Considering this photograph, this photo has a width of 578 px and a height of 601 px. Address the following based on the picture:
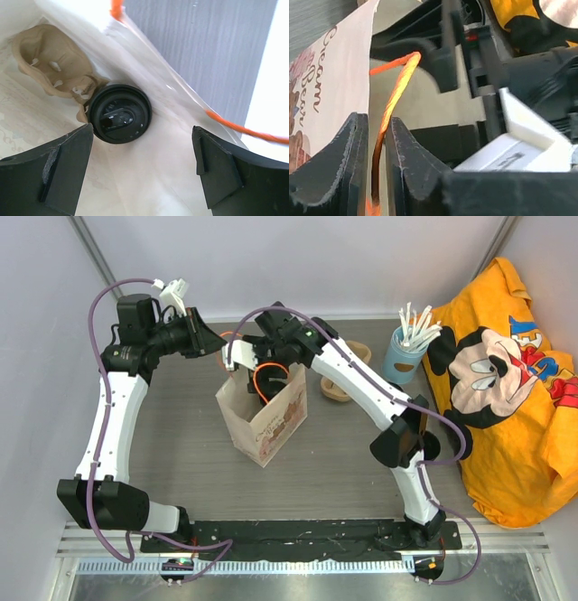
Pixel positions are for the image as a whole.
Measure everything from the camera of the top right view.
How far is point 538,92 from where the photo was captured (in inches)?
8.03

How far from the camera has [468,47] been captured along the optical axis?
21.9 cm

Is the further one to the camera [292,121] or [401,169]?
[292,121]

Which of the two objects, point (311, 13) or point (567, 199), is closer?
point (567, 199)

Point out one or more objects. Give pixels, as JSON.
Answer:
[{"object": "orange handle", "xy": [403, 80]}]

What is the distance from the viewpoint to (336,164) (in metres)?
0.087

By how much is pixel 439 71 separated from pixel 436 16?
0.071m

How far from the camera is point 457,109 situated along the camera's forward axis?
1.092 feet

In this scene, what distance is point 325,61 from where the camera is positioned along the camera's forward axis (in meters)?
0.295

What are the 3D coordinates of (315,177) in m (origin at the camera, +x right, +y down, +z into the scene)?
(-0.027, 0.016, 0.078)

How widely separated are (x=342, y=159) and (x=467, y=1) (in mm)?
574

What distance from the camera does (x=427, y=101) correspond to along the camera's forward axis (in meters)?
0.366

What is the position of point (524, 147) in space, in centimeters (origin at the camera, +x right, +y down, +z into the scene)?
(4.2, 1.8, 17.3)

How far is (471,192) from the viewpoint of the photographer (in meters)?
0.035

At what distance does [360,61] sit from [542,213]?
21.5cm

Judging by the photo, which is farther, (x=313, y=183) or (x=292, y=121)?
(x=292, y=121)

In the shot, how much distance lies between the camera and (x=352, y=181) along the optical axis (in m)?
0.079

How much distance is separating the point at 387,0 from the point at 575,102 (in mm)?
143
